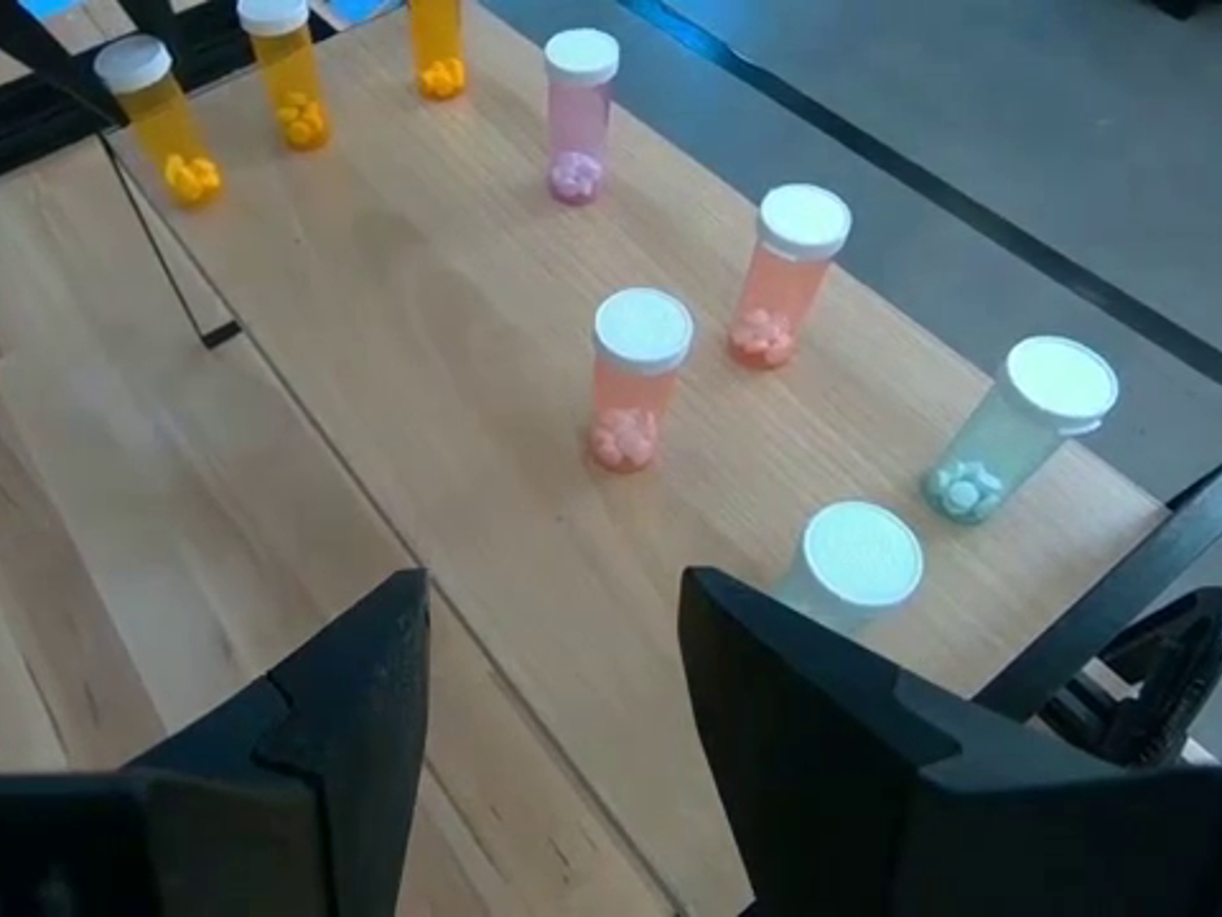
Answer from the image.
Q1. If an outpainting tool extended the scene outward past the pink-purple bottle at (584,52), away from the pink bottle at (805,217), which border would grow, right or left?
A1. Left.

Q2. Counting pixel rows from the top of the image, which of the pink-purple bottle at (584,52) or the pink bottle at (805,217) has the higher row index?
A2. The pink bottle.

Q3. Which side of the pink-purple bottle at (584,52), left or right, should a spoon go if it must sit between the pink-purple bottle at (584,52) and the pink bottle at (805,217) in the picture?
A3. Right.

